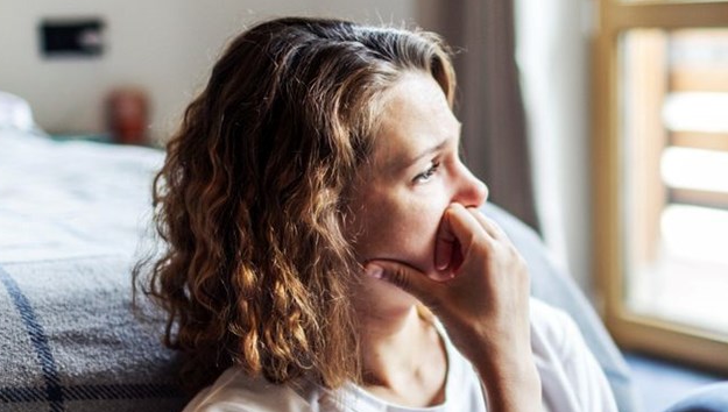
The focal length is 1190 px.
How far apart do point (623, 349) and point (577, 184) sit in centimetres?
48

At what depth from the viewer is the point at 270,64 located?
102 centimetres

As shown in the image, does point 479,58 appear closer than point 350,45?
No

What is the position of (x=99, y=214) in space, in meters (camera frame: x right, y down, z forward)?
(-0.35, 0.01, 1.62)

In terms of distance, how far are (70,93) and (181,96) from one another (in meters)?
0.35

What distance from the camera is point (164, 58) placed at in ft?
11.7

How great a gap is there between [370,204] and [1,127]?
192 centimetres

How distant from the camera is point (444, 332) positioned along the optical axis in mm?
1144

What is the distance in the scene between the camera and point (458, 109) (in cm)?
335

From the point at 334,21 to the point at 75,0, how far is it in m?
2.47

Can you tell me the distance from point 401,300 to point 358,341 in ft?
0.17

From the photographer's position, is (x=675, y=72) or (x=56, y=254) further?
(x=675, y=72)

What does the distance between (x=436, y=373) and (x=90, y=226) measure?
580 mm

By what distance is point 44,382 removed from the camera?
107cm

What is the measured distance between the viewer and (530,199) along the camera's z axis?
10.2 feet

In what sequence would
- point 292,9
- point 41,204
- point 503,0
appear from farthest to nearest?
point 292,9, point 503,0, point 41,204

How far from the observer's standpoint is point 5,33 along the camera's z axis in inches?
131

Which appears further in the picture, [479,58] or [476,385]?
[479,58]

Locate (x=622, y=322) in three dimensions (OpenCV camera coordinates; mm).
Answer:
(709, 322, 3222)

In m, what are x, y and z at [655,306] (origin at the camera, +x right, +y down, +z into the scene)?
(0.82, 0.28, 3.29)

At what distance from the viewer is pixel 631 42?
3.16m

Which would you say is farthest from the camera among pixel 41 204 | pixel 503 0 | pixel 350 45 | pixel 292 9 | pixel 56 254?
pixel 292 9

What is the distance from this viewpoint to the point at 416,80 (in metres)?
1.08
